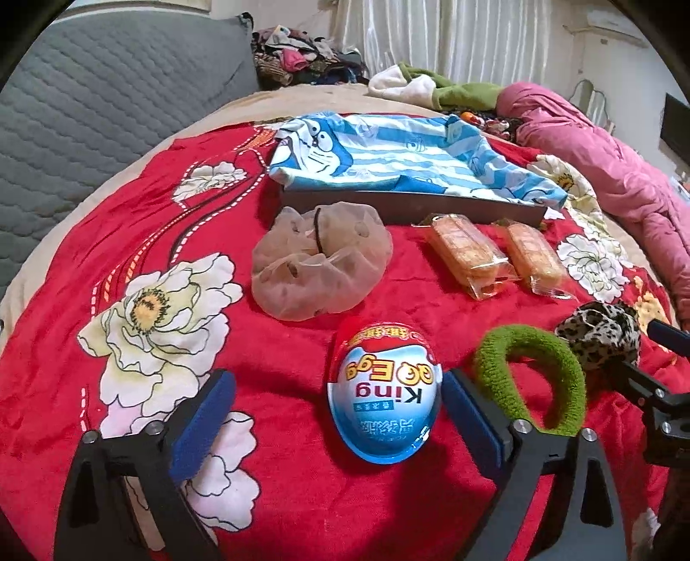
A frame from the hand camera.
(1) Depth of the spot at pixel 250,246 from the viewer in cm?
Solution: 20.3
(2) Depth of the spot at pixel 141,379 from the viewer in cm?
Solution: 11.8
(3) Depth to the spot at pixel 220,343, please. I need it in cm.
Solution: 13.9
(4) Looking at this photo, what's the depth of the spot at pixel 419,159 in cm?
Solution: 35.1
(5) How far back from the lens is the spot at pixel 433,442 in cm?
Solution: 10.9
(6) How do the spot at pixel 392,138 and the spot at pixel 113,261 compare, which is closer to the camera?
Solution: spot at pixel 113,261
